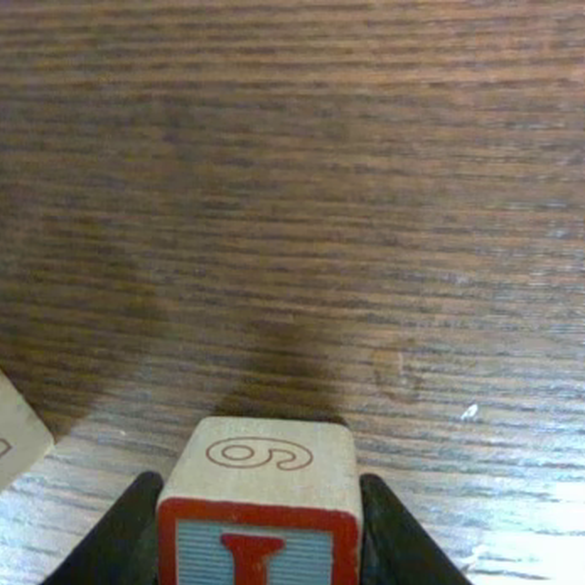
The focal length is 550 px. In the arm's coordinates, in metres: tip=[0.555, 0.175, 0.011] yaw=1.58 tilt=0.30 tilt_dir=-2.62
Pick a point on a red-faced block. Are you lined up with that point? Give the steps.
Red-faced block: pixel (262, 494)
Going straight down, the gripper lands at: (253, 502)
Gap right in the picture: about 0.004 m
Gap up in the picture: about 0.011 m
Picture right, in the arm's axes = (cos(yaw), sin(yaw)) = (cos(1.58), sin(1.58)) = (-0.009, 1.000)
Picture up, in the arm's axes = (-sin(yaw), cos(yaw)) = (-1.000, -0.009)
Move = gap right * picture right + gap up * picture up = 0.004 * (-0.009, 1.000) + 0.011 * (-1.000, -0.009) = (-0.011, 0.004) m
Goal = tip + move = (0.555, 0.175) + (-0.011, 0.004) = (0.544, 0.179) m
Distance to move = sqrt((-0.011)^2 + 0.004^2) = 0.012 m
Lined up (within 0.02 m)? 0.012 < 0.02, so yes
